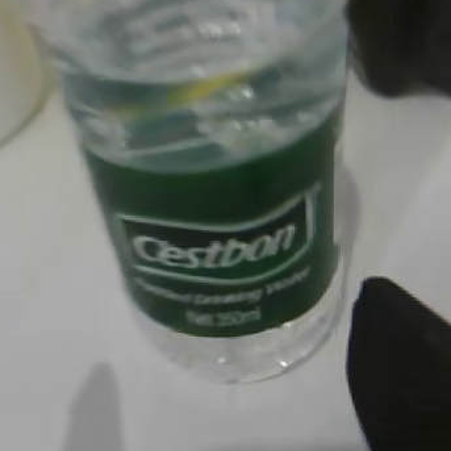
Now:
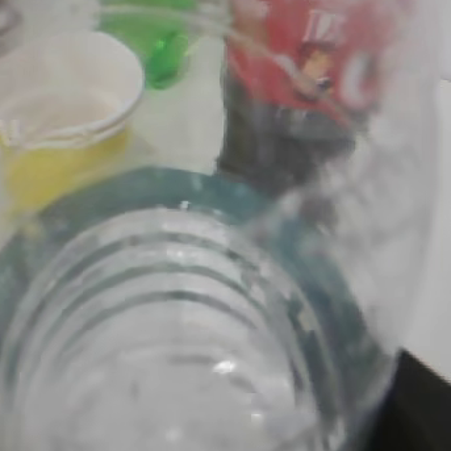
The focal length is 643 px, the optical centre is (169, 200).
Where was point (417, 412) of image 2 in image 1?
on the gripper
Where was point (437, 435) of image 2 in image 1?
on the gripper
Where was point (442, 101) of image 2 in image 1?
out of view
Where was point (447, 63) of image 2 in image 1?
out of view
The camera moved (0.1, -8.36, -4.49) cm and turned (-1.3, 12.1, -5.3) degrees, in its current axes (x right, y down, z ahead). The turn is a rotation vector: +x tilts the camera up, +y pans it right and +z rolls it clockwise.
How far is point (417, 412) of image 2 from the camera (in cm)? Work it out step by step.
In image 1: it moves with the camera, so can't triangulate
Depth by eye ~ 7.8 cm
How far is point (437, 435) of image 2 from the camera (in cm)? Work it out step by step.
In image 1: it moves with the camera, so can't triangulate
Depth by eye ~ 7.3 cm
